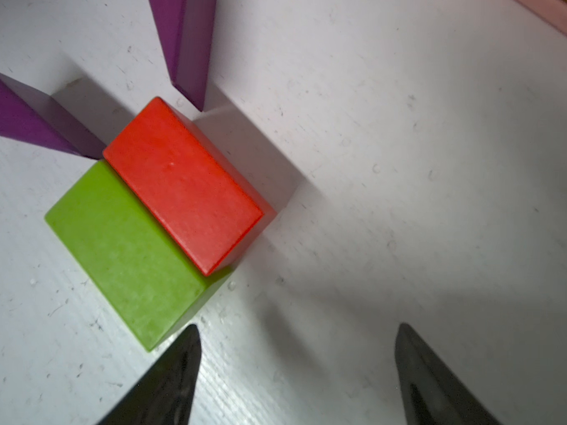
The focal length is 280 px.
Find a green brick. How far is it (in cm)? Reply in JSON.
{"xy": [155, 288], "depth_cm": 9.6}
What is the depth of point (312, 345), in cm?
11.8
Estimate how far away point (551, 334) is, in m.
0.113
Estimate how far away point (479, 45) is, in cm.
13.0
